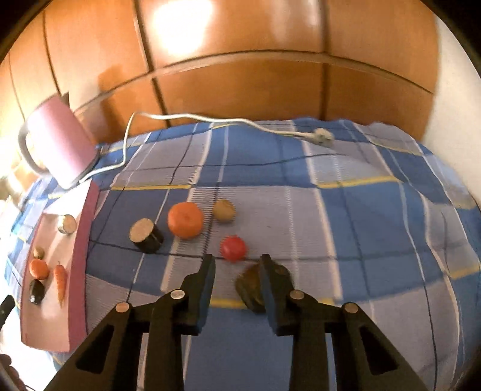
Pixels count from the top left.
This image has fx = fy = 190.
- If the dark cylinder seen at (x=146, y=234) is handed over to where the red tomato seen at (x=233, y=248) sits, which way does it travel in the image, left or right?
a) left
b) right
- b
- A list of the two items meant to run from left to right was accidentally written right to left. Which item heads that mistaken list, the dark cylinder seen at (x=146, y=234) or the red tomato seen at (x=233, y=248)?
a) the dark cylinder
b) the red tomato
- b
